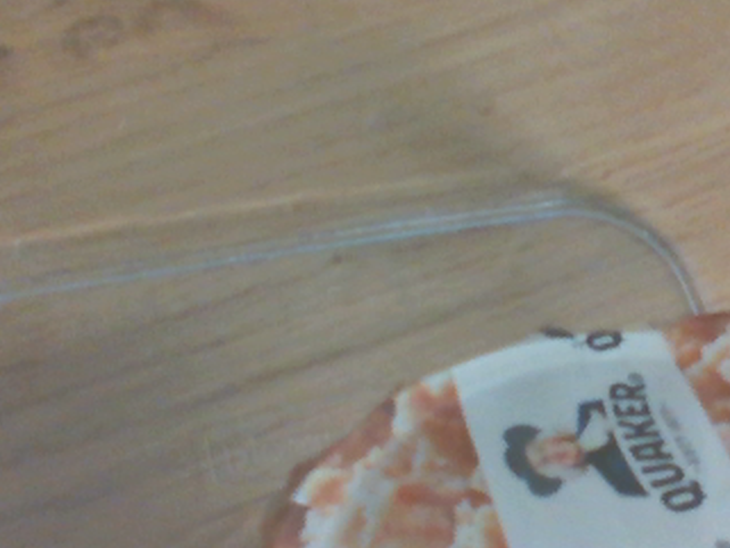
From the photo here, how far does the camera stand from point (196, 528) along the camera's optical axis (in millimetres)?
274

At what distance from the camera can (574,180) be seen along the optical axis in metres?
0.332

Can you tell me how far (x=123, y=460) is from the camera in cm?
28.0

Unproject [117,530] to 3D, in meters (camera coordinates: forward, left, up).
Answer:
(0.272, 0.049, -0.051)

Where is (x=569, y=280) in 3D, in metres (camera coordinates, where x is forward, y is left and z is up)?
(0.321, -0.048, -0.002)

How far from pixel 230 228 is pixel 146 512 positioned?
0.241ft

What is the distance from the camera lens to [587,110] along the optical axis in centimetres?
34.2

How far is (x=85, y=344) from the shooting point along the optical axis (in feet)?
0.963

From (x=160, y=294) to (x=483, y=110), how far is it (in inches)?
3.69

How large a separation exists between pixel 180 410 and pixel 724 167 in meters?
0.145

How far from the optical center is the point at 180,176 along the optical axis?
31.7 cm

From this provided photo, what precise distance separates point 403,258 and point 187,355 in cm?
5.6

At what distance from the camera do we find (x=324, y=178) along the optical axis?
12.86 inches

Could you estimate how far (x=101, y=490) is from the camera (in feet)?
0.907

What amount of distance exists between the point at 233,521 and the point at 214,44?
11.8cm

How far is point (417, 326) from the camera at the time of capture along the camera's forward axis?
0.307 m

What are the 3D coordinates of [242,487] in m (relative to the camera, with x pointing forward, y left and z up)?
(0.280, 0.025, -0.044)

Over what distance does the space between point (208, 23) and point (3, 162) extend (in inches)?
2.35
